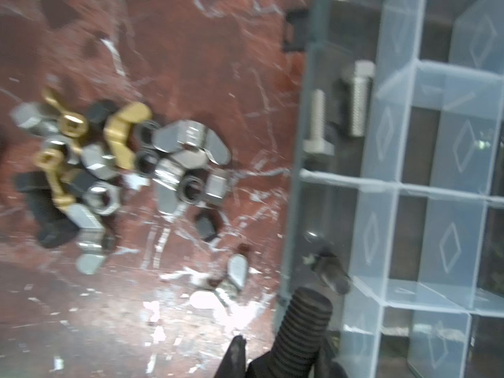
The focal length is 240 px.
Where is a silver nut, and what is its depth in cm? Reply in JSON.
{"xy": [102, 196], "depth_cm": 18.6}
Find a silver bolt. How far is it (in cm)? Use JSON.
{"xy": [359, 73], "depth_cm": 18.0}
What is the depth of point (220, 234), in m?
0.202
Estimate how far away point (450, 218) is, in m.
0.185
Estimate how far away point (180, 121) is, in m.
0.180
